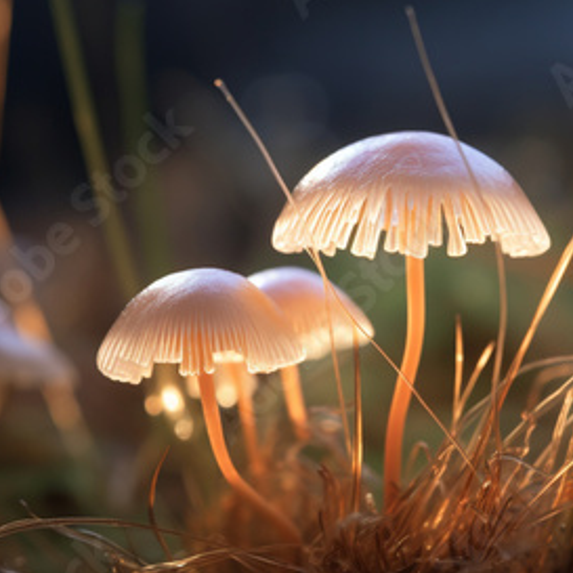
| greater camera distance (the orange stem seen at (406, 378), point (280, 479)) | point (280, 479) |
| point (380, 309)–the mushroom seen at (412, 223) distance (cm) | 18.4 |
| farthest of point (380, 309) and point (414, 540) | point (380, 309) |
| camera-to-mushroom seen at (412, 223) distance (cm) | 15.5 |
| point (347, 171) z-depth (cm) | 15.3 |
